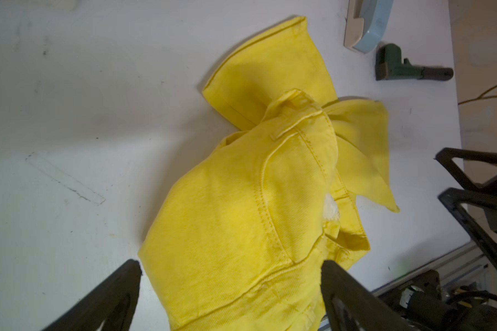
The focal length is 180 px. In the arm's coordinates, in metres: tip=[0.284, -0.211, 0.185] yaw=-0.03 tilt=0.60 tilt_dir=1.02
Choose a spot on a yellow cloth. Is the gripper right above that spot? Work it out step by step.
Yellow cloth: pixel (240, 242)
Spot straight below the gripper: (199, 225)
Error right in the image ≈ 0.034 m
Error up in the image ≈ -0.013 m
Image right, in the arm's axes = (cos(yaw), sin(yaw)) = (cos(-0.03), sin(-0.03)) = (1.000, -0.030)
Image up, in the arm's axes = (-sin(yaw), cos(yaw)) = (0.030, 1.000)
Move = error right * image right + error up * image up = 0.034 * (1.000, -0.030) + (-0.013) * (0.030, 1.000) = (0.034, -0.014) m
Target = tip + move = (0.284, -0.211) + (0.034, -0.014) = (0.318, -0.225) m
Length of the move = sqrt(0.034^2 + (-0.014)^2) = 0.037 m
Lined up (within 0.02 m)? 0.037 >= 0.02, so no
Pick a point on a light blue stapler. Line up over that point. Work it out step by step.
Light blue stapler: pixel (369, 13)
Spot straight below the gripper: (199, 225)
Error right in the image ≈ 0.289 m
Error up in the image ≈ 0.300 m
Image right, in the arm's axes = (cos(yaw), sin(yaw)) = (cos(-0.03), sin(-0.03)) = (1.000, -0.030)
Image up, in the arm's axes = (-sin(yaw), cos(yaw)) = (0.030, 1.000)
Move = error right * image right + error up * image up = 0.289 * (1.000, -0.030) + 0.300 * (0.030, 1.000) = (0.298, 0.291) m
Target = tip + move = (0.284, -0.211) + (0.298, 0.291) = (0.582, 0.080) m
Length of the move = sqrt(0.298^2 + 0.291^2) = 0.417 m
Already lined up (within 0.02 m)? 0.417 >= 0.02, so no
